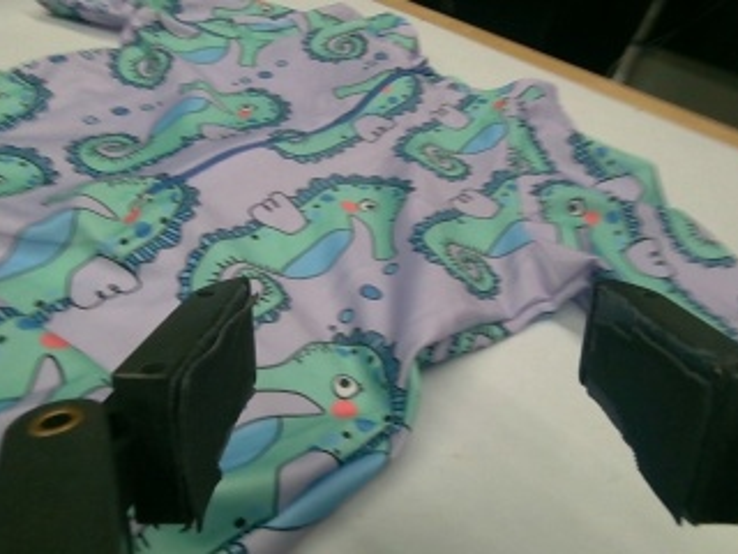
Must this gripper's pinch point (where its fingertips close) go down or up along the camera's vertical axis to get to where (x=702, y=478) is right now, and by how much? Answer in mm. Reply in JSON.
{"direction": "down", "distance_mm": 21}

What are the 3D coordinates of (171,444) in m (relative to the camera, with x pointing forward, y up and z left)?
(0.066, -0.022, 0.026)

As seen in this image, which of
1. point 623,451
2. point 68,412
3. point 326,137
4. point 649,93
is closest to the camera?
point 68,412

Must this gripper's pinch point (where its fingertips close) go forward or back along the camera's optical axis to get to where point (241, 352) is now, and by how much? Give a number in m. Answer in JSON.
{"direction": "back", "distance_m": 0.024}

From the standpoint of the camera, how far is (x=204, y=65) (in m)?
0.308

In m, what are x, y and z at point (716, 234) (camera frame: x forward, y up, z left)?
(0.273, 0.024, -0.192)

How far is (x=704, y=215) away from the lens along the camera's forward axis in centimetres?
28.4

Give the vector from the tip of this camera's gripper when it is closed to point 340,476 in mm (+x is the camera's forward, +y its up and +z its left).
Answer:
(26, -48, 18)

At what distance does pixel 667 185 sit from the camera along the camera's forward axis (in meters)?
0.303

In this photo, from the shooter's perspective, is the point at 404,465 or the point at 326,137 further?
the point at 326,137

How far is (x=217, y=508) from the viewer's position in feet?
0.418

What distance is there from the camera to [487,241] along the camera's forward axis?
0.225 meters

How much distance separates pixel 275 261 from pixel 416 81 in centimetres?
17.2

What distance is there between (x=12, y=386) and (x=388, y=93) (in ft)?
0.785

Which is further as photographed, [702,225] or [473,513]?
[702,225]

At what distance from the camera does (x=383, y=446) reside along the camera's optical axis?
147 mm

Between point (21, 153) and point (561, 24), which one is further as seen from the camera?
point (561, 24)

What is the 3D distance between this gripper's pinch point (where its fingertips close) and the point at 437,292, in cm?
6.8

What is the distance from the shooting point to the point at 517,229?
22.7 centimetres

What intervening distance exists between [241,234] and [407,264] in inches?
2.71

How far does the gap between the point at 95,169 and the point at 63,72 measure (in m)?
0.093

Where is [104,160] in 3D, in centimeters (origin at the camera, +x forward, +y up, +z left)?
(22.9, 5.3, 12.0)

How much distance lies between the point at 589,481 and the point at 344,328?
9.5 centimetres

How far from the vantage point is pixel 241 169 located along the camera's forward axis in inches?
8.90

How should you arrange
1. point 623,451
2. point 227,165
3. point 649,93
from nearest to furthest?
point 623,451 → point 227,165 → point 649,93

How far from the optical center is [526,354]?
0.191 metres
